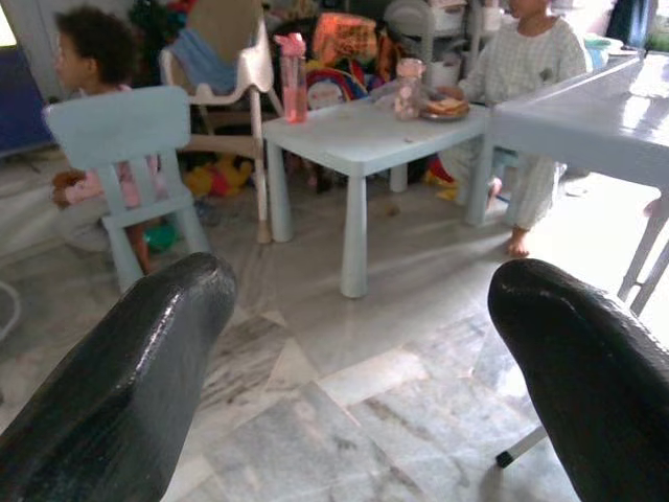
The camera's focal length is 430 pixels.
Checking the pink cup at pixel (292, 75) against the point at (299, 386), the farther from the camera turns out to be the pink cup at pixel (292, 75).
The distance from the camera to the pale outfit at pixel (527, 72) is 1518 mm.
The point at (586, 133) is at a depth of 448 mm.
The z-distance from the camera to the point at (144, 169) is 1277 mm.
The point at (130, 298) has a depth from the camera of 74 mm.
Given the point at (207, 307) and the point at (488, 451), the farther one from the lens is the point at (488, 451).
